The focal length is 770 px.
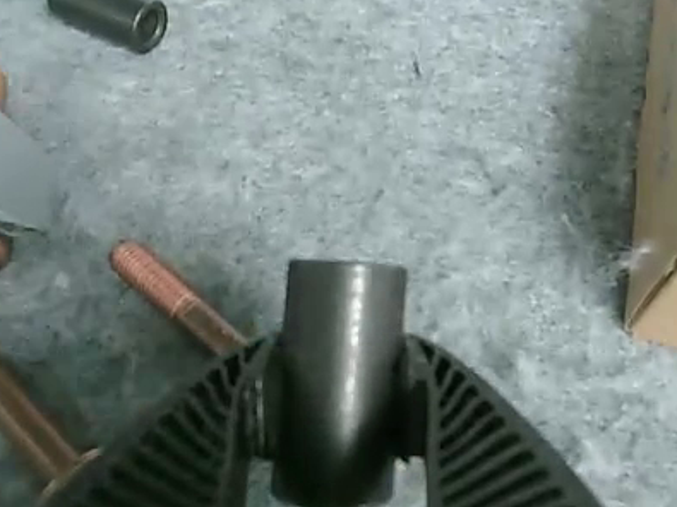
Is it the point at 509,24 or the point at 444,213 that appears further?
the point at 509,24

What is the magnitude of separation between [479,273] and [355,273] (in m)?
0.096

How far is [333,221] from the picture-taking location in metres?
0.219

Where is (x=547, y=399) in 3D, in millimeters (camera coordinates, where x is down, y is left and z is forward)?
(36, -52, 192)

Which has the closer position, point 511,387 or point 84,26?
point 511,387

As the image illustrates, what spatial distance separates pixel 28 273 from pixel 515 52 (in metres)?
0.166

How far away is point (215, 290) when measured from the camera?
20.6 centimetres

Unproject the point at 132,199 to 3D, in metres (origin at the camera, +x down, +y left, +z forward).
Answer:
(-0.015, 0.058, 0.220)

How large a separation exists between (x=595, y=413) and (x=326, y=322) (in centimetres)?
10.0

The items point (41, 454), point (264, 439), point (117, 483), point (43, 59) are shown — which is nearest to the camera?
point (117, 483)

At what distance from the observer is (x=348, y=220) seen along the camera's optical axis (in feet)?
0.719

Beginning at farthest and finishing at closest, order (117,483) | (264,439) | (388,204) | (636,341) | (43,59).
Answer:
(43,59) > (388,204) > (636,341) > (264,439) > (117,483)

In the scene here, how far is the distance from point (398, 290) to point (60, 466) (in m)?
0.093

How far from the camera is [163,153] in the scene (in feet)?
0.752

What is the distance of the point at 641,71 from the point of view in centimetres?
25.4

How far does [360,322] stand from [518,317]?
0.310 feet

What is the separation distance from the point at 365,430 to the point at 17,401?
9.9 centimetres

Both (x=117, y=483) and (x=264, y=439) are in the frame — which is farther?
(x=264, y=439)

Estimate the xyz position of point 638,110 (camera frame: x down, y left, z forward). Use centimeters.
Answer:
(-4.6, -9.7, 24.5)

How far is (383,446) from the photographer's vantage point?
122 mm

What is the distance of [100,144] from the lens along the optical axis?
0.756 ft

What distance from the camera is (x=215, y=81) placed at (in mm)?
245

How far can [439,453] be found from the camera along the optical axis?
10.0 cm
